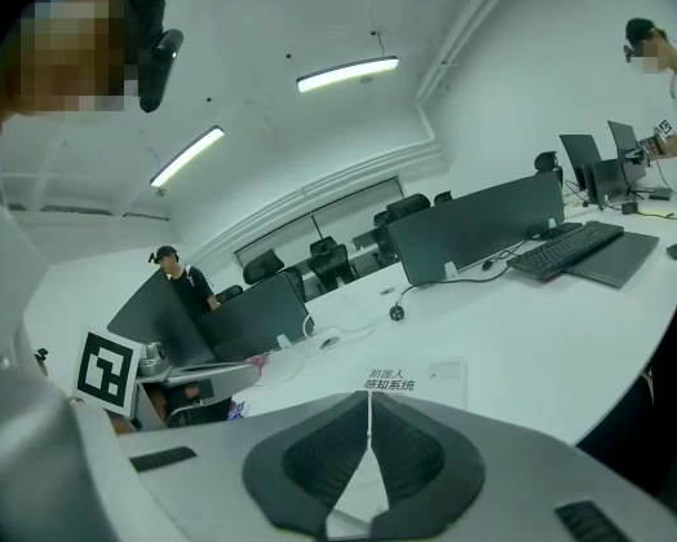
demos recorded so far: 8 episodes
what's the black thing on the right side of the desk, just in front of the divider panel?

It's a computer keyboard.

Quick one: depth of the spot at (x=286, y=374), in m?

0.51

Order the spot at (x=190, y=338) and the spot at (x=274, y=137) by distance to the camera: which is closest?

spot at (x=190, y=338)

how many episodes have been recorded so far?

8 episodes have been recorded so far.

What distance separates the point at (x=407, y=379) from the camera, in m?

0.29

How much distance separates the camera from the spot at (x=349, y=251), in m?

3.68

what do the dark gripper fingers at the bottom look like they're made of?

They look like black rubber or soft plastic with a ribbed inner surface.

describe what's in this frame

A fisheye view from a gripper over a white office desk with dark dividers, office chairs behind, a square black-and-white marker on the left, and people wearing caps or head-mounted gear around the room.

